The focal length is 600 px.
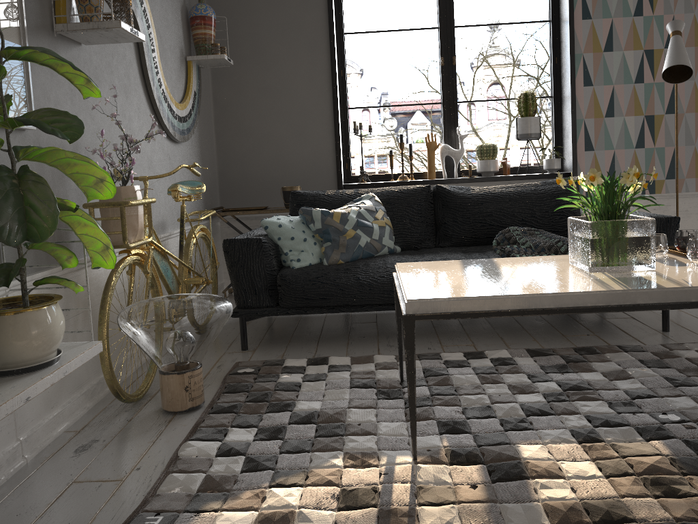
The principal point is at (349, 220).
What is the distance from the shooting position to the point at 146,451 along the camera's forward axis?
2007mm

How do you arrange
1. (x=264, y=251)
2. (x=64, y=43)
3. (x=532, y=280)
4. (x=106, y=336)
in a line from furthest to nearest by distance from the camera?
(x=264, y=251), (x=64, y=43), (x=106, y=336), (x=532, y=280)

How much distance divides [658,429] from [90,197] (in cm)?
195

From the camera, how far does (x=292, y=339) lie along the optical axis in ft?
10.7

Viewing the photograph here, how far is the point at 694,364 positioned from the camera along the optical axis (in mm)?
2517

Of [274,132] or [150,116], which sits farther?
[274,132]

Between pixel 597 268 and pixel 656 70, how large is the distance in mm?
3214

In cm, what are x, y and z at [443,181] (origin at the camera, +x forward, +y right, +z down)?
(465, 73, -30)

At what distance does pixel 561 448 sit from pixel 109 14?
92.5 inches

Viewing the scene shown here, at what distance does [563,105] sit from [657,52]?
76cm

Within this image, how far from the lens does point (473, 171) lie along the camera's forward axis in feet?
15.9

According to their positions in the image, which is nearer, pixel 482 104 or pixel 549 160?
pixel 549 160

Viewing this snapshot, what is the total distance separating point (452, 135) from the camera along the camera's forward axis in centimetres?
482

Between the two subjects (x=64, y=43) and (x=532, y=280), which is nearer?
(x=532, y=280)

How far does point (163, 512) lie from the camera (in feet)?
5.24

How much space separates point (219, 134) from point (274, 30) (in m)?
0.90

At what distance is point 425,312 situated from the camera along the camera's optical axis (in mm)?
1753

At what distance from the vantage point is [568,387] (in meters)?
2.30

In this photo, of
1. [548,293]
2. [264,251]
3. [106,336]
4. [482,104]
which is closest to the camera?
[548,293]

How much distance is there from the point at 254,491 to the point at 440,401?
83cm

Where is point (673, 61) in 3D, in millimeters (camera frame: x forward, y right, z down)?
(3506, 1884, -923)

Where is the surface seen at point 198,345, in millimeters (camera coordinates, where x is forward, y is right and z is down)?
(2252, -561, 466)

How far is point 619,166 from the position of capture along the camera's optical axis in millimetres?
4602
